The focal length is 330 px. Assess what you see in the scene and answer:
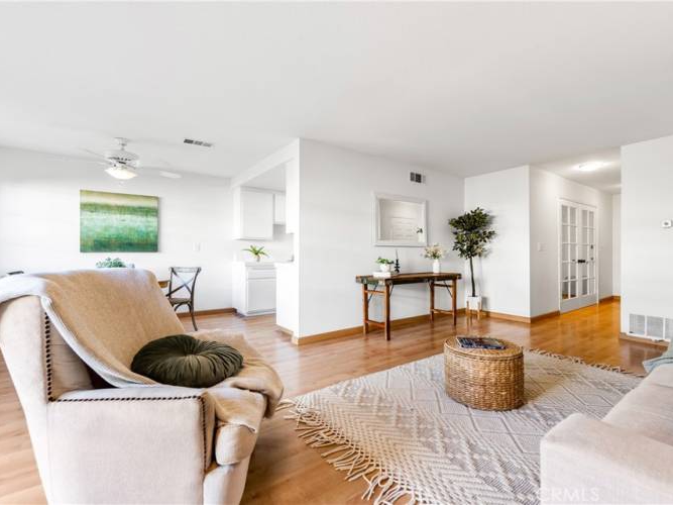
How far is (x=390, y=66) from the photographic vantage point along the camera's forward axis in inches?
89.0

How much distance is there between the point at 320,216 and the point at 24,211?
3.82 meters

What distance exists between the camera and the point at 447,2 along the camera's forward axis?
1.68 metres

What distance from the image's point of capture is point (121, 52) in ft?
7.13

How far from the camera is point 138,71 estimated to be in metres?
2.40

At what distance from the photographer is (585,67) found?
221 centimetres

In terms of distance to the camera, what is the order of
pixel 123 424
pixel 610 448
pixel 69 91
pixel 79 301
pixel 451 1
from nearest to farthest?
pixel 610 448, pixel 123 424, pixel 79 301, pixel 451 1, pixel 69 91

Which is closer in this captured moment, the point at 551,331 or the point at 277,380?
the point at 277,380

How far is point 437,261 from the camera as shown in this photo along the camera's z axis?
186 inches

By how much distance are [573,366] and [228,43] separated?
3648 mm

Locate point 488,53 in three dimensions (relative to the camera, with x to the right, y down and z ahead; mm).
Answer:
(993, -1293, 2082)

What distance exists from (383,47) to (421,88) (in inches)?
24.6

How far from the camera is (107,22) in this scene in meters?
1.90

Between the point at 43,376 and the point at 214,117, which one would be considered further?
the point at 214,117

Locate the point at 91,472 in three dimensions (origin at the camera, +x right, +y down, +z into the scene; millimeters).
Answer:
(-796, 716, 1119)

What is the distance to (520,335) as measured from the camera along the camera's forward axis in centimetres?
390

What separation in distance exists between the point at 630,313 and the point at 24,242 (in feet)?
24.7

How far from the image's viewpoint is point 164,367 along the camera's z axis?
4.64 ft

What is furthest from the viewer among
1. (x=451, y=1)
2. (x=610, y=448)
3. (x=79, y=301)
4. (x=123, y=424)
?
(x=451, y=1)

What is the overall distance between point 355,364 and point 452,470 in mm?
1552

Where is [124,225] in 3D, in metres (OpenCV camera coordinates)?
(-3.09, -0.39, 5.00)

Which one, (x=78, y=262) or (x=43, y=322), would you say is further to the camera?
(x=78, y=262)

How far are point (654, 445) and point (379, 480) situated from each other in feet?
3.53
